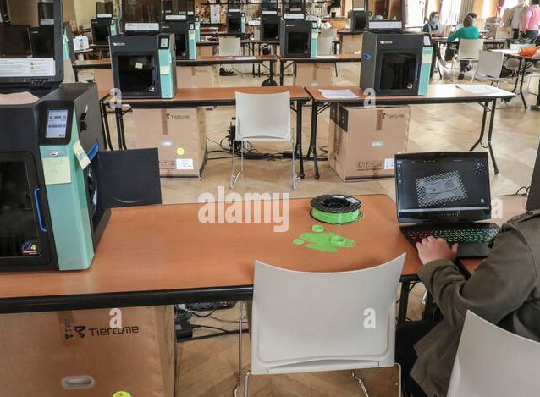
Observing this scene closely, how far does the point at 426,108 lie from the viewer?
7534 millimetres

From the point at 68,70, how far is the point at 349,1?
16.1 metres

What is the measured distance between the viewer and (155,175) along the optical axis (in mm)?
2169

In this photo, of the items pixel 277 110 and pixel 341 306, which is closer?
pixel 341 306

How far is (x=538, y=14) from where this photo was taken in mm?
10232

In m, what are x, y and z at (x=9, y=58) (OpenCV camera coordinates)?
(-0.77, -0.40, 1.59)

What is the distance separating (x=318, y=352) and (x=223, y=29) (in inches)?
507

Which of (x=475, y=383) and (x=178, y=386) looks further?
(x=178, y=386)

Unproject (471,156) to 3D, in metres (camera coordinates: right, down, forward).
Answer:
(0.68, -0.14, 1.89)

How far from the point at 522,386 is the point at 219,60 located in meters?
6.01

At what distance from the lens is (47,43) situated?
5.26 feet

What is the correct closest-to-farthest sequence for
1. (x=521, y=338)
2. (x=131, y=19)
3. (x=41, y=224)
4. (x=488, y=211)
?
(x=521, y=338) < (x=41, y=224) < (x=488, y=211) < (x=131, y=19)

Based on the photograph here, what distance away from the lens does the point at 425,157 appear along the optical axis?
1.87 metres

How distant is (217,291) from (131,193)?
0.91 meters

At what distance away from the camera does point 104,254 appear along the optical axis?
1.61 m

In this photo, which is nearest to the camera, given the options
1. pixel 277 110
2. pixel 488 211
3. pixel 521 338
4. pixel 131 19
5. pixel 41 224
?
pixel 521 338

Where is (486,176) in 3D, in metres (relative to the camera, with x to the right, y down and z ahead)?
(0.73, -0.07, 1.87)

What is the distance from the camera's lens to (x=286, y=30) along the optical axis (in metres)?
6.54

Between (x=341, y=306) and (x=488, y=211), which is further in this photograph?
(x=488, y=211)

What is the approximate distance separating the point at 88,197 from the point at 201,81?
587 centimetres

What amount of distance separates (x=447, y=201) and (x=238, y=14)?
8.54 m

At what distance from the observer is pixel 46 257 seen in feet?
4.77

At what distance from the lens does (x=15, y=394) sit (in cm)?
165
